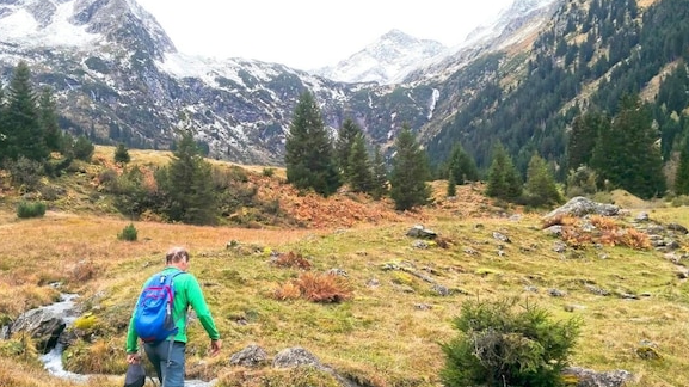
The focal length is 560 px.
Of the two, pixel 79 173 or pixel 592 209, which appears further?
pixel 79 173

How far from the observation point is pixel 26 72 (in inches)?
2166

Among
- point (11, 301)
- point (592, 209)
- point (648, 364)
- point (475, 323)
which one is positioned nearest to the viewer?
point (475, 323)

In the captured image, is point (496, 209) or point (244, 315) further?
point (496, 209)

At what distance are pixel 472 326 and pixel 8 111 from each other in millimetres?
53231

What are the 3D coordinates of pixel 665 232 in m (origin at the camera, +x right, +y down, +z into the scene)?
(19.32, 2.39, 35.07)

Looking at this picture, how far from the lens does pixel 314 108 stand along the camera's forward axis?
2439 inches

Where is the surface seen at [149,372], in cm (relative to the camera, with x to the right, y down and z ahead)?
(-450, 413, 1252)

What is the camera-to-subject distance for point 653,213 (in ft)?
143

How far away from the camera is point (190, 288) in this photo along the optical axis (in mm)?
7622

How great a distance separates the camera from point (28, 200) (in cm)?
4442

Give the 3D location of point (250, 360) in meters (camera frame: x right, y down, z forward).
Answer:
(-2.12, 3.74, 12.31)

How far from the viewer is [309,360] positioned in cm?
1201

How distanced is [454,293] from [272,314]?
27.6 ft

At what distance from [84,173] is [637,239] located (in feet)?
157

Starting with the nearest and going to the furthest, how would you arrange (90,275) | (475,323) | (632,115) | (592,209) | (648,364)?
1. (475,323)
2. (648,364)
3. (90,275)
4. (592,209)
5. (632,115)

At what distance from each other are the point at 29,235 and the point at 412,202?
34.8 metres

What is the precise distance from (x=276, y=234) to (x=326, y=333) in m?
19.6

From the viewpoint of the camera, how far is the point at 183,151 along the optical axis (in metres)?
45.4

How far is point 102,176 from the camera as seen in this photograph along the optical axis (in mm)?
52887

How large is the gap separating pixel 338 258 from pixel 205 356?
11334 mm

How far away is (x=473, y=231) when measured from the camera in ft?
106

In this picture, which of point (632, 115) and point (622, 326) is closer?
point (622, 326)
